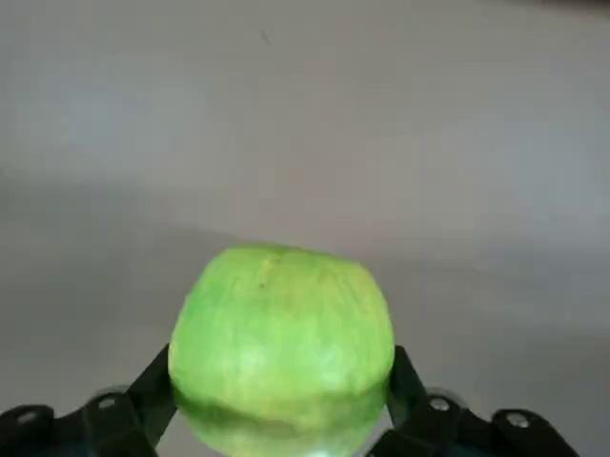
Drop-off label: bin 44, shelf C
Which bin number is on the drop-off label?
Bin 44
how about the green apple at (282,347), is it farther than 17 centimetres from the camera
No.
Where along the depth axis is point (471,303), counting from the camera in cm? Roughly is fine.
~27 centimetres.
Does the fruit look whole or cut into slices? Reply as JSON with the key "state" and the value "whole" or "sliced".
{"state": "whole"}
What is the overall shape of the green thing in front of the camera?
Roughly round
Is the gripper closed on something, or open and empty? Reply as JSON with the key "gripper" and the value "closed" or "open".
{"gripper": "closed"}
